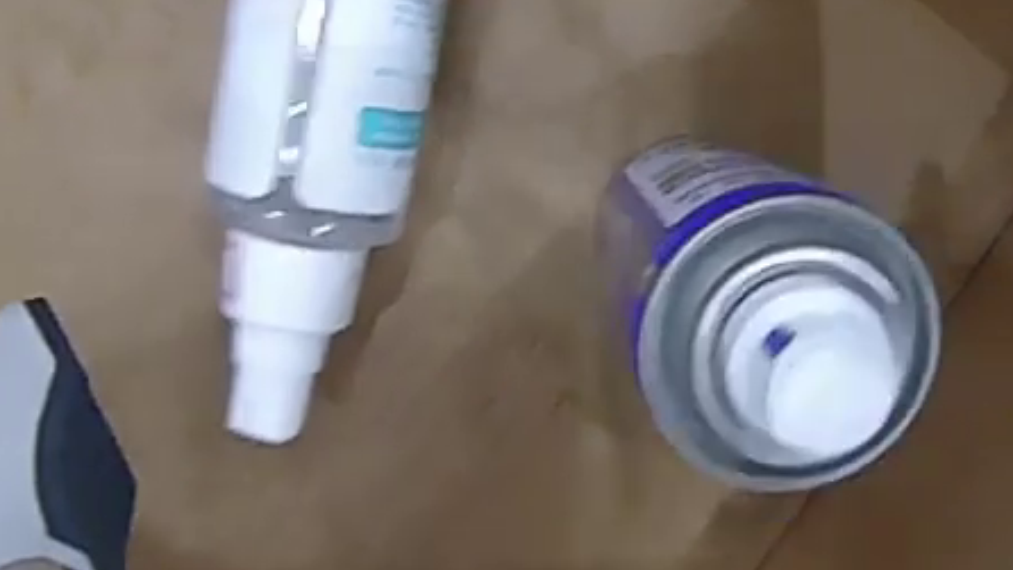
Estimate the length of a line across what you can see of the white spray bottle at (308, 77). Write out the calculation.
Physical size ≈ 4.0 cm
Edges: (220, 61), (430, 101)
Size in the image = sqrt((430 - 220)^2 + (101 - 61)^2) = 214 px
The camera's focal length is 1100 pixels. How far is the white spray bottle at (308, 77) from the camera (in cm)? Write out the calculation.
Depth = focal length * physical size / size in the image = 1100 * 4.0 / 214 = 20.6 cm
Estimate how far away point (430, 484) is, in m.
0.261
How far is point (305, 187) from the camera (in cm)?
21.1
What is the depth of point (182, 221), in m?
0.245
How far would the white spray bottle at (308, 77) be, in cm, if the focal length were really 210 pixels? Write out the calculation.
Depth = focal length * physical size / size in the image = 210 * 4.0 / 214 = 3.9 cm
